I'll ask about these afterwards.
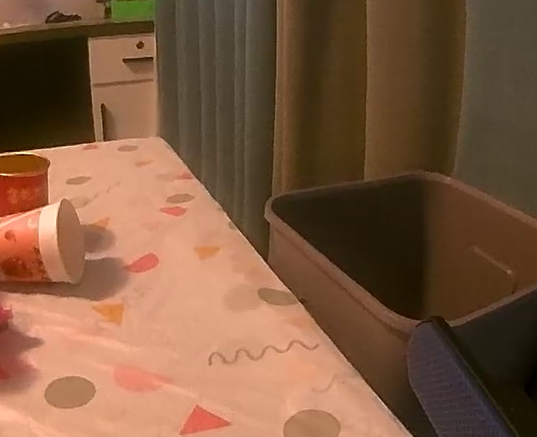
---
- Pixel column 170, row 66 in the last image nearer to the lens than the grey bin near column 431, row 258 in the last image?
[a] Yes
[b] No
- b
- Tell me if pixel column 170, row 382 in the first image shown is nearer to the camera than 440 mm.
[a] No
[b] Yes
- b
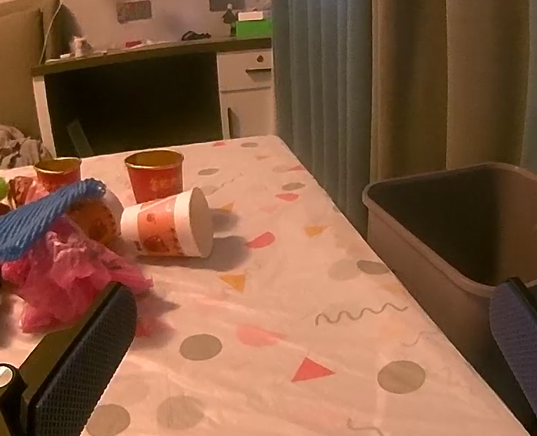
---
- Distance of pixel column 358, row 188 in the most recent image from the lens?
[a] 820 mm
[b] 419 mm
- a
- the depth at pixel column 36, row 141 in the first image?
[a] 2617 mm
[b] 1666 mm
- b
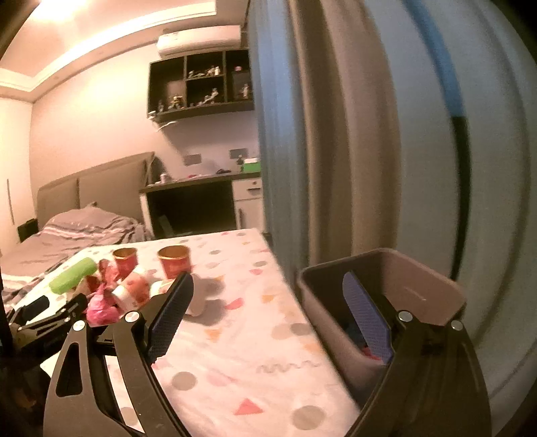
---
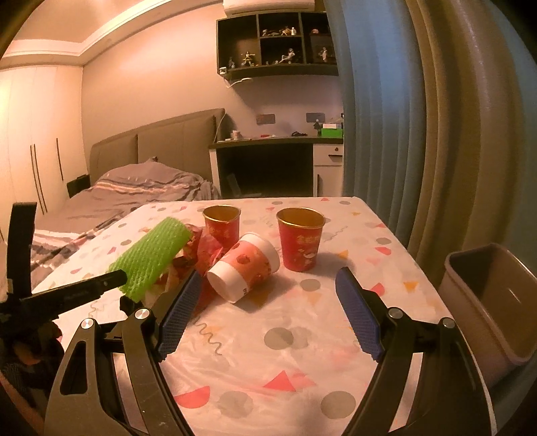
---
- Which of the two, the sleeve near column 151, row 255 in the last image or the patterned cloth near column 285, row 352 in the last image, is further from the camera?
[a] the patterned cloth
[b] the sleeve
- b
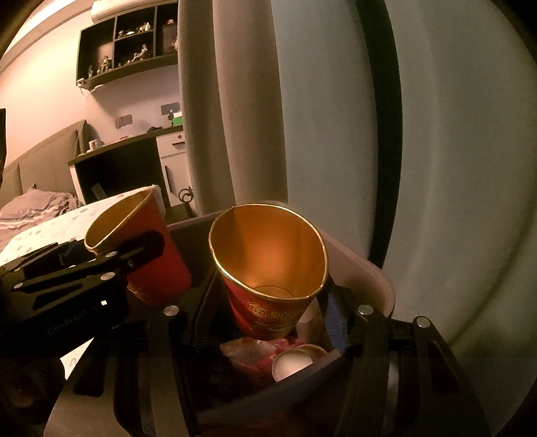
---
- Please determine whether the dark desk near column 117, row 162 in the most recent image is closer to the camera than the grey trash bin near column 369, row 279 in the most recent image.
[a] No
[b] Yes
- a
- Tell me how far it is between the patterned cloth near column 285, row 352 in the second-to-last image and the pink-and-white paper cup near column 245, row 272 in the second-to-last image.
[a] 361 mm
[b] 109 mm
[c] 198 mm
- b
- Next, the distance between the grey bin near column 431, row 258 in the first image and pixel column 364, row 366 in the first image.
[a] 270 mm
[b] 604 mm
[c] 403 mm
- a
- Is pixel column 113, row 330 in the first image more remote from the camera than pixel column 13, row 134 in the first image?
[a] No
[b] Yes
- a
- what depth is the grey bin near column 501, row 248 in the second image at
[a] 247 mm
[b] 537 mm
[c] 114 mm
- b
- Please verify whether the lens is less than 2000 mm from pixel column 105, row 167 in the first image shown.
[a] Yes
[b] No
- a
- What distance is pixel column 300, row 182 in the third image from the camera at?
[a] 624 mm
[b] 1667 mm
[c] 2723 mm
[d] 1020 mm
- a
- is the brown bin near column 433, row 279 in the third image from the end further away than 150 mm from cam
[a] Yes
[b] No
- a
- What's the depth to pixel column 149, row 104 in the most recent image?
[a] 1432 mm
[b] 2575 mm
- a
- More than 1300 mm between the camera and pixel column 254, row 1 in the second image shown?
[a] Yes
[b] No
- a
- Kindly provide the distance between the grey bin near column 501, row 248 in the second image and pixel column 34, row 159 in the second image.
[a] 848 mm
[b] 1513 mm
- b
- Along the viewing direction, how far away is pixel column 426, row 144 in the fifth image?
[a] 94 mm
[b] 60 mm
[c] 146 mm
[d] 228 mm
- a
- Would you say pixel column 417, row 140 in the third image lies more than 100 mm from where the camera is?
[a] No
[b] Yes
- b
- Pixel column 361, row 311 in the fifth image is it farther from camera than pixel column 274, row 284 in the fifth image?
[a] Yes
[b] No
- b
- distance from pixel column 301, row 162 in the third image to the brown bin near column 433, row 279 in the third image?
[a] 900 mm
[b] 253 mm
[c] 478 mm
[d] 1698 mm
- c
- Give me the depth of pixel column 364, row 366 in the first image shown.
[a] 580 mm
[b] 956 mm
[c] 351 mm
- c
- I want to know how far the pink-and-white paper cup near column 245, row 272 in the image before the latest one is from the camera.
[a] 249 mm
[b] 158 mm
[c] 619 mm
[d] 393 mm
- a
